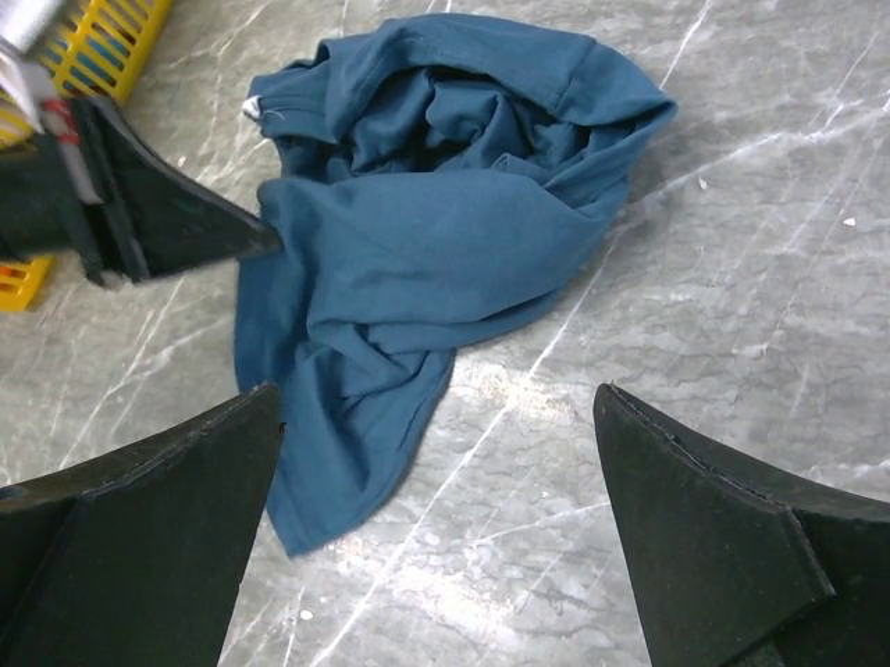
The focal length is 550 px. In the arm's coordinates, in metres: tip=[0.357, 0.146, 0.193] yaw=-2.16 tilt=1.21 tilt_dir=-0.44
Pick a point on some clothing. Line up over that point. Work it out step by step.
Clothing: pixel (406, 145)
Going straight down, the gripper lands at: (569, 451)
Gap right in the picture ≈ -0.080 m
Gap up in the picture ≈ 0.188 m
Picture right, in the arm's axes = (cos(yaw), sin(yaw)) = (cos(-2.16), sin(-2.16)) = (-0.556, -0.831)
Picture up, in the arm's axes = (-sin(yaw), cos(yaw)) = (0.831, -0.556)
Move = gap right * picture right + gap up * picture up = -0.080 * (-0.556, -0.831) + 0.188 * (0.831, -0.556) = (0.201, -0.038) m
New position = tip + move = (0.357, 0.146) + (0.201, -0.038) = (0.558, 0.108) m
Distance to move = sqrt(0.201^2 + (-0.038)^2) = 0.205 m
Lined up before moving (within 0.02 m)? 0.205 >= 0.02, so no
